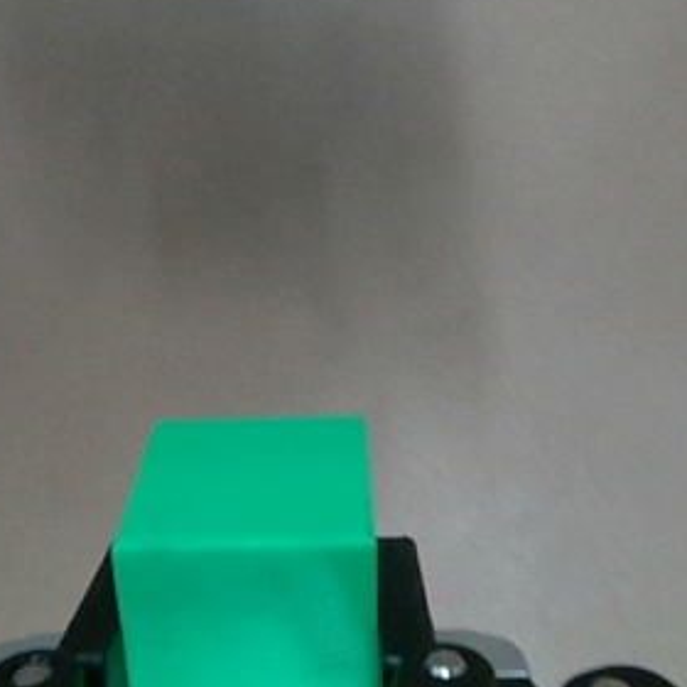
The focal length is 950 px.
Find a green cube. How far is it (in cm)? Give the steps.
Location: (246, 555)
Endpoints: (119, 590), (377, 579)
Apparent size = sqrt((377 - 119)^2 + (590 - 579)^2) = 258 px
True size: about 3.3 cm
Depth = focal length * true size / apparent size = 950 * 3.3 / 258 = 12.2 cm
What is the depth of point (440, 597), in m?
0.282
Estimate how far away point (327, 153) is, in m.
0.285
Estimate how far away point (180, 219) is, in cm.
28.7
